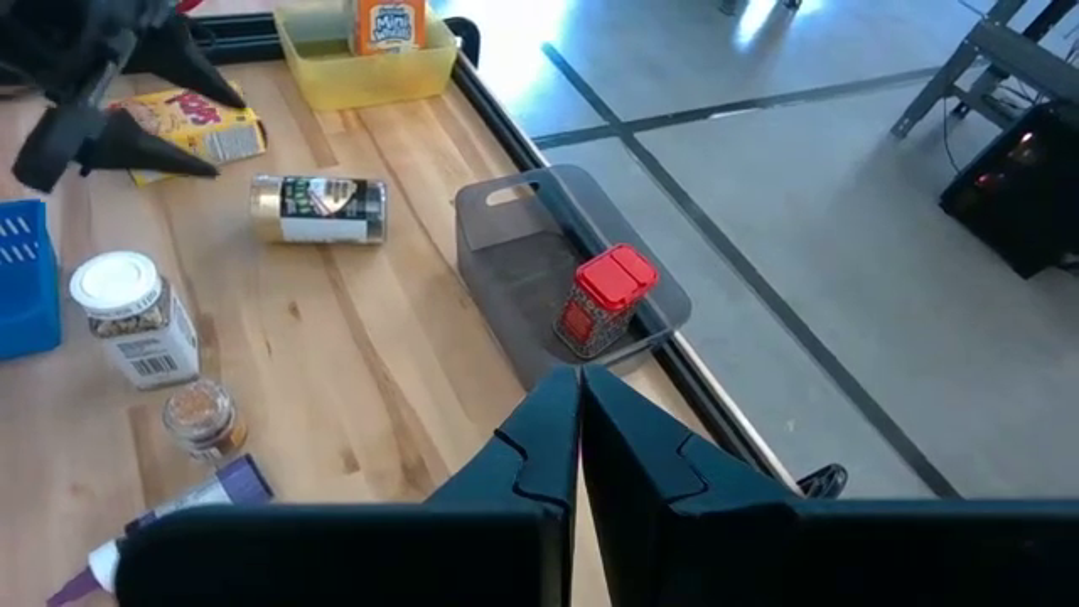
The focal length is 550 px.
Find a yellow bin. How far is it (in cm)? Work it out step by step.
Location: (346, 81)
Endpoints: (287, 57), (454, 57)
Span in the image = 454 − 287 = 167 px
Physical span ≈ 18.1 cm
Depth = focal length × physical span / span in the image = 550 × 18.1 / 167 = 59.6 cm
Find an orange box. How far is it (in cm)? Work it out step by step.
Location: (380, 32)
Endpoints: (353, 27), (424, 27)
Span in the image = 424 − 353 = 71 px
Physical span ≈ 7.7 cm
Depth = focal length × physical span / span in the image = 550 × 7.7 / 71 = 59.6 cm
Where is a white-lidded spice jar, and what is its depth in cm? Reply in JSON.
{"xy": [125, 295], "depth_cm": 32.7}
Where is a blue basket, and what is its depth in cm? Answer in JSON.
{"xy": [27, 258], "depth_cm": 41.0}
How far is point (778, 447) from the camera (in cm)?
149.3
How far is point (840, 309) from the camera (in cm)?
187.0
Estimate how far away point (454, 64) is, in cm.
70.3
